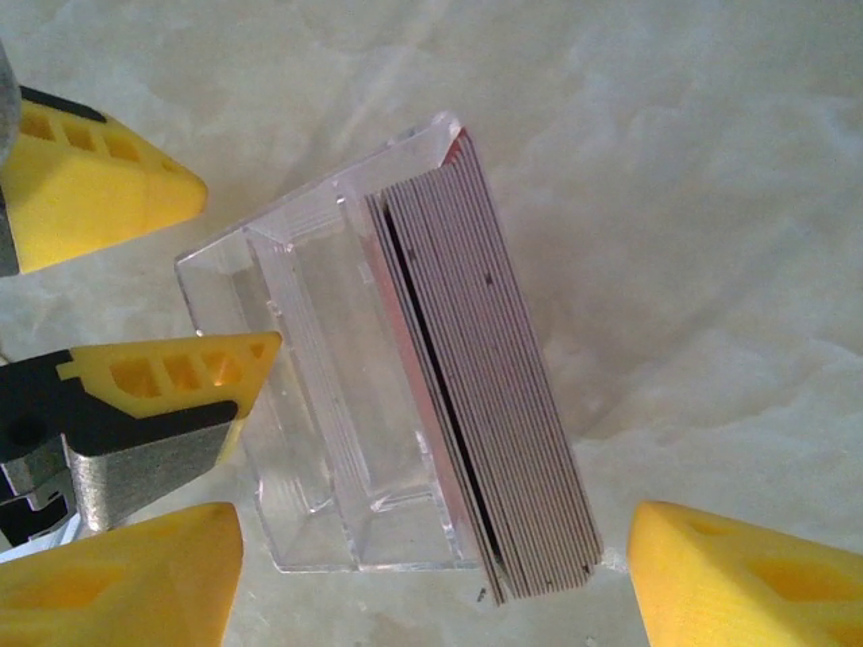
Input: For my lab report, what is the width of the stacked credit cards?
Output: 2.2cm
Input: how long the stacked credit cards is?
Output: 8.3cm
